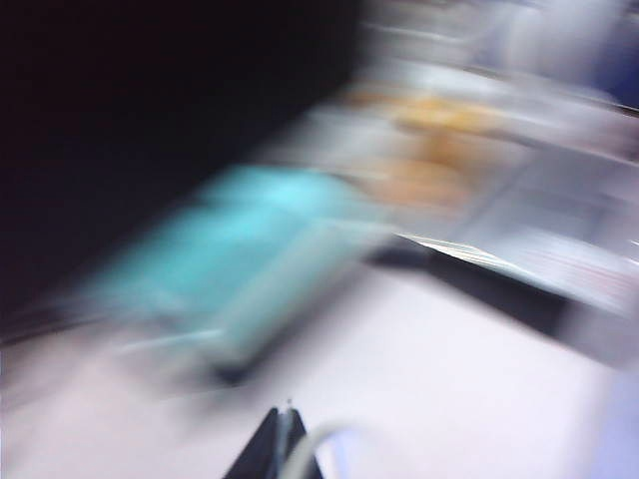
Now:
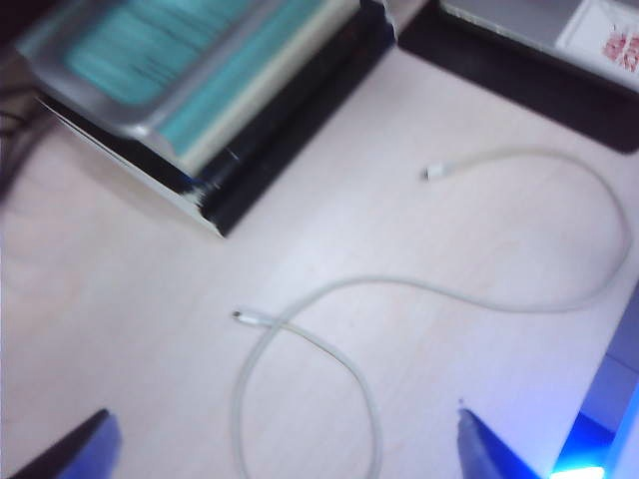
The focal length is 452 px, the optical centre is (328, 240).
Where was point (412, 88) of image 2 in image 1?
[392, 297]
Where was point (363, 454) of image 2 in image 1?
out of view
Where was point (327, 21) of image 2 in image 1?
[321, 249]
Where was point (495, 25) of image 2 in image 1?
[454, 247]
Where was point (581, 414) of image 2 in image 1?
out of view
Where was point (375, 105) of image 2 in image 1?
[362, 311]
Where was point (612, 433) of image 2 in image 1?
out of view
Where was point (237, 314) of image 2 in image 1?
out of view
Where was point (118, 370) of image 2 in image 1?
out of view
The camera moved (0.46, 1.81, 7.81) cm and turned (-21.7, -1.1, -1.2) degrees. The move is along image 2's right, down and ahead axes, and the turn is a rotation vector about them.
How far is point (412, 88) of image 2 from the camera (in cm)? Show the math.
Match in image 1: (392, 297)
Lens distortion: small
With the camera's turn undone = (392, 297) rotated by (21.7, 1.1, 1.2) degrees = (403, 124)
Parallax in y = 124 − 88 = 36 px
Pixels from centre = 124 − 240 = -116 px
Depth = (focal length × move down − pixels from centre × move ahead) ÷ parallax = (452 × 1.81 − (-116) × 7.81) ÷ 36 = (818.12 − (-905.96)) ÷ 36 = 1724.08 ÷ 36 = 47.9 cm
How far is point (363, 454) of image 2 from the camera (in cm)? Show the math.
Match in image 1: out of view, so can't triangulate
Depth by eye ≈ 34.3 cm
